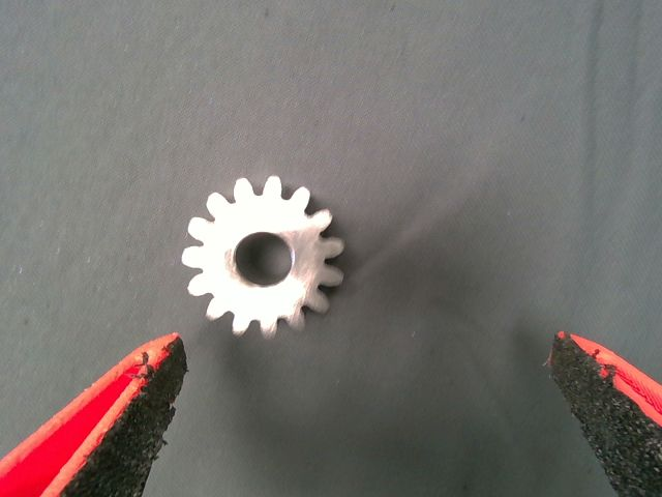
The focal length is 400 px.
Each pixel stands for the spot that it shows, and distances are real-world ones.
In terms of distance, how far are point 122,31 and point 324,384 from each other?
0.412 ft

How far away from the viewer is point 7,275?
12.4 centimetres

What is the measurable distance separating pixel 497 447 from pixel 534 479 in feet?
0.06

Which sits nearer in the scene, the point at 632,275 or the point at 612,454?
the point at 612,454

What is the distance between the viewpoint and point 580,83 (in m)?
0.13

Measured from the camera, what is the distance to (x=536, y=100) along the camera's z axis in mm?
126

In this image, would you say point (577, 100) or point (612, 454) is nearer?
point (612, 454)

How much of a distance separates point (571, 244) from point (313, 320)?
0.09 meters

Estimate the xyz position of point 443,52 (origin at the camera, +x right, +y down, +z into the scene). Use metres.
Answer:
(0.034, -0.063, 0.123)

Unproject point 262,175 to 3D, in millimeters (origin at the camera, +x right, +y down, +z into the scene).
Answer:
(-22, -25, 124)

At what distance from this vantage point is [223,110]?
0.12 meters

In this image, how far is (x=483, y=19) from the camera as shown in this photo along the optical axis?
122mm

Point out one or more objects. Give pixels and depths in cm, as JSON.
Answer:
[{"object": "gear", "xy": [261, 256], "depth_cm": 12.6}]

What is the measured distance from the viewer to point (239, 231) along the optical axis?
0.11m

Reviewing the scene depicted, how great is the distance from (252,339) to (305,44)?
93 millimetres

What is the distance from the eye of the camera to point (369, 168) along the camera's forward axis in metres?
0.13

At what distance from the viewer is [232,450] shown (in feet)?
0.44

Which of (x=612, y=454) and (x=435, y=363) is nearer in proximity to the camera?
(x=612, y=454)
